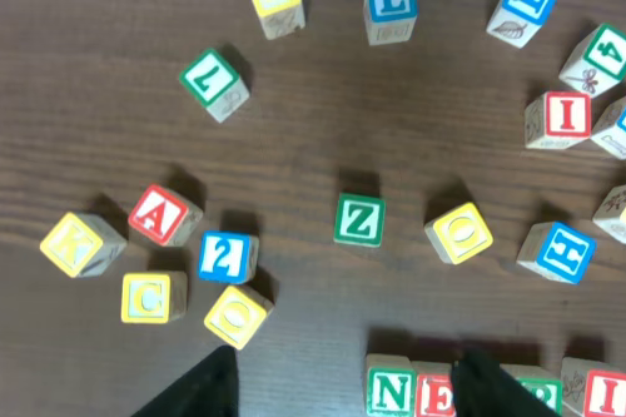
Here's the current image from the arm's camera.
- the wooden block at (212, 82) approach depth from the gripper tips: 20.2 cm
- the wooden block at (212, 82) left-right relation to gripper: left
